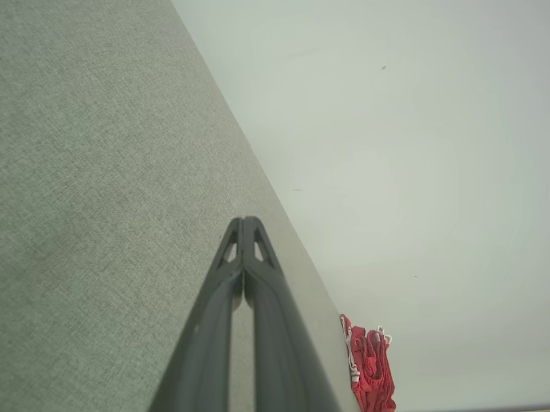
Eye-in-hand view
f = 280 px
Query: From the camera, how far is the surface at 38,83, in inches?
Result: Approximately 6.1 in.
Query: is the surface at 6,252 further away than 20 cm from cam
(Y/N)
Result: N.
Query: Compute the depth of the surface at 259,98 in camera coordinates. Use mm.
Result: Approximately 591 mm.
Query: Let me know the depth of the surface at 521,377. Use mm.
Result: Approximately 955 mm.
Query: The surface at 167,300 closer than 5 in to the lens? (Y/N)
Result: N.
